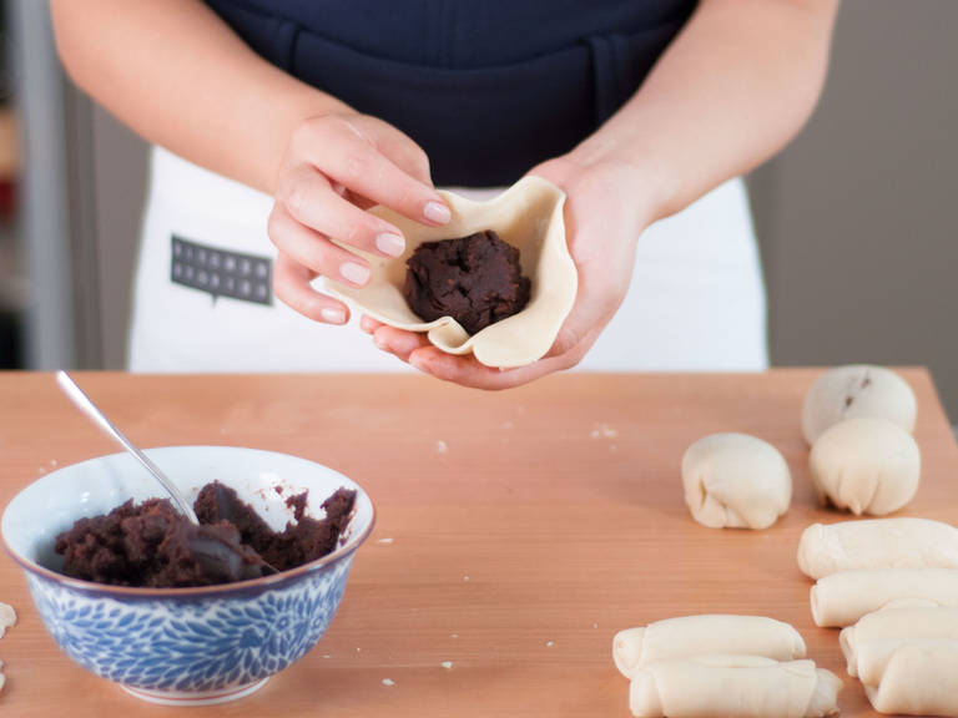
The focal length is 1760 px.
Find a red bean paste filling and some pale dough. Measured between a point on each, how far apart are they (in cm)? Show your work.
Red bean paste filling: pixel (201, 546), depth: about 63.4 cm
Pale dough: pixel (538, 261), depth: about 83.4 cm
Difference across the image: about 17.1 cm
Depth difference = 83.4 - 63.4 = 20.0 cm
Total distance = sqrt(difference across the image^2 + depth difference^2) = sqrt(17.1^2 + 20.0^2) = 26.3 cm
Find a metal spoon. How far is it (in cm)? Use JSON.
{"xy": [154, 469], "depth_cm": 68.1}
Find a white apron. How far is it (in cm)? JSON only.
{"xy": [253, 333], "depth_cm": 102.6}
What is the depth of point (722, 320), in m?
1.053
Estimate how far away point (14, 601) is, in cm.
71.8
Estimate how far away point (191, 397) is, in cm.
93.0
